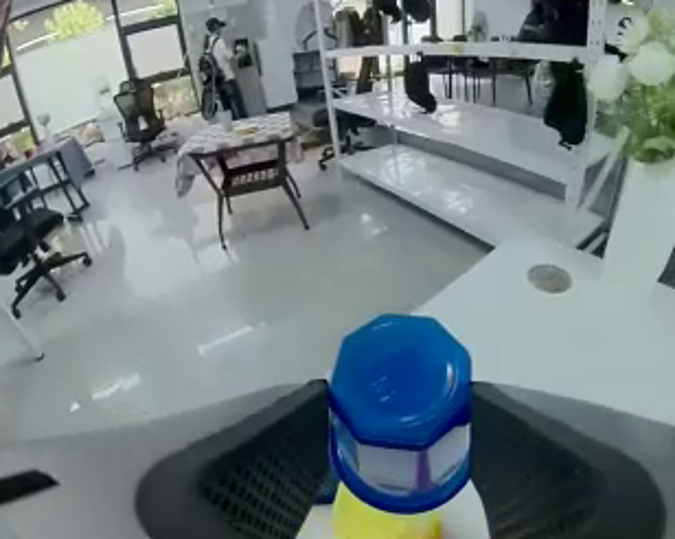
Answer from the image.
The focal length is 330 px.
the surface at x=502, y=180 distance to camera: 203.9 centimeters
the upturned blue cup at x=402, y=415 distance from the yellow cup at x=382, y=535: 11.2 centimeters
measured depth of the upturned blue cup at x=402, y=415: 9.7 centimeters
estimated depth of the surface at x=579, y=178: 92.2 centimeters
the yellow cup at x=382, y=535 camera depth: 15.3 centimeters
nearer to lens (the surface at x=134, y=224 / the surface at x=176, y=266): The surface at x=176, y=266
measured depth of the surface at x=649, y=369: 24.1 centimeters
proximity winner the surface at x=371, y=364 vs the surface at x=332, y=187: The surface at x=371, y=364
